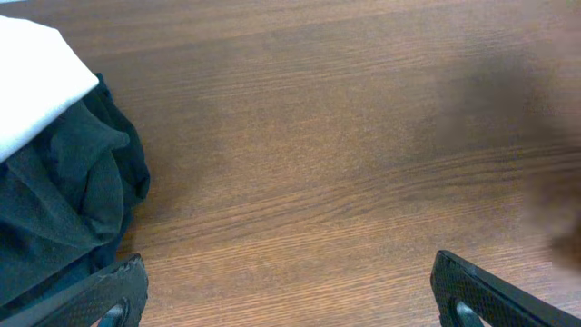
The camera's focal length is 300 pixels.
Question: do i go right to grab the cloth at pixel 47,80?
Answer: No.

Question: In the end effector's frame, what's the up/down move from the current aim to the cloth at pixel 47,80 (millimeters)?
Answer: Up by 37 millimetres.

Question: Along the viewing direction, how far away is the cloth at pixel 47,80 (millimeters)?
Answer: Approximately 191 millimetres.

